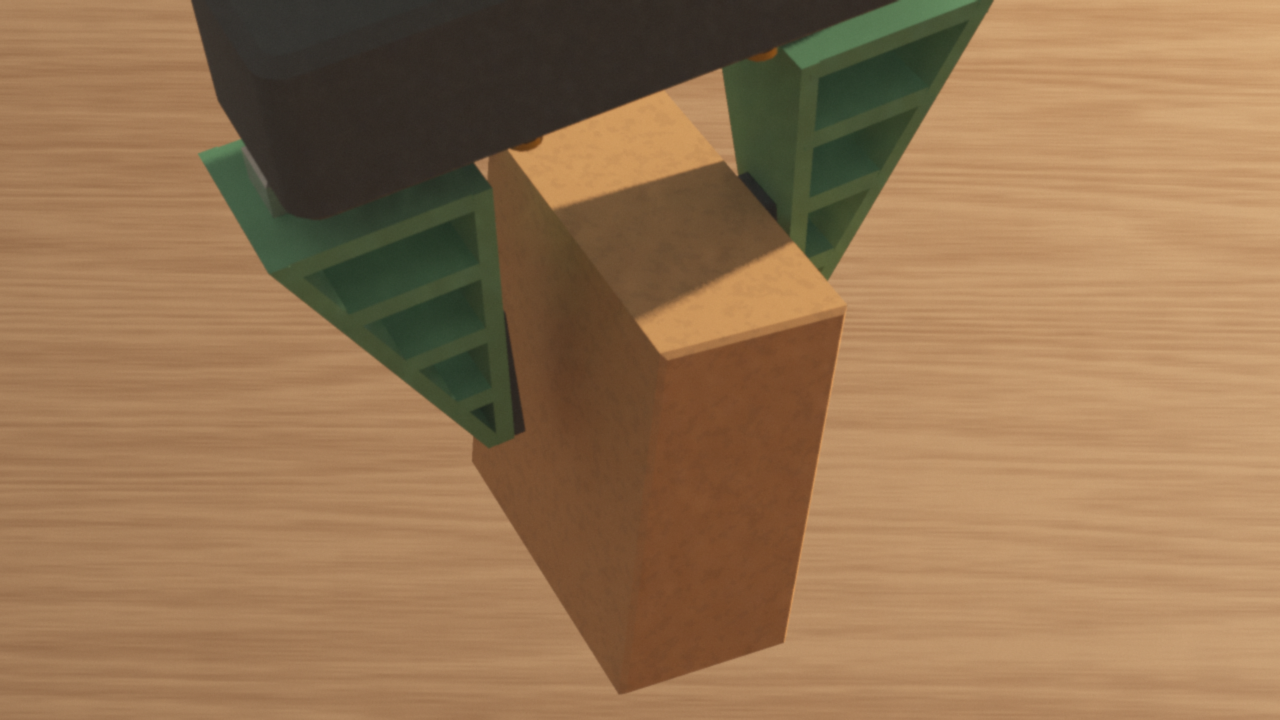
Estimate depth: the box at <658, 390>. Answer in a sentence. Looking through the camera, the box at <658, 390> is about 31.4cm away.
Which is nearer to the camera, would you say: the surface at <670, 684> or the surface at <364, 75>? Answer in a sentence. In this photo, of the surface at <670, 684> and the surface at <364, 75>, the one closer to the camera is the surface at <364, 75>.
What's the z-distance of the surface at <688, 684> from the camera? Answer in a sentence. From the lens, the surface at <688, 684> is about 50.8cm away.
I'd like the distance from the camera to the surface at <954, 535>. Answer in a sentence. Measured from the camera, the surface at <954, 535> is 53.3cm away.
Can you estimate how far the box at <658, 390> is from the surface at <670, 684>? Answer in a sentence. The direct distance between the surface at <670, 684> and the box at <658, 390> works out to 20.5cm.
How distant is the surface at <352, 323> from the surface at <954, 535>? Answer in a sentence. The distance from the surface at <954, 535> to the surface at <352, 323> is 25.7cm.
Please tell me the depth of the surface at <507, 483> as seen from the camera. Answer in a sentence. The camera's distance to the surface at <507, 483> comes out to 37.7cm.
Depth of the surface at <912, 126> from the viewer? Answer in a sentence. The camera is separated from the surface at <912, 126> by 33.2cm.
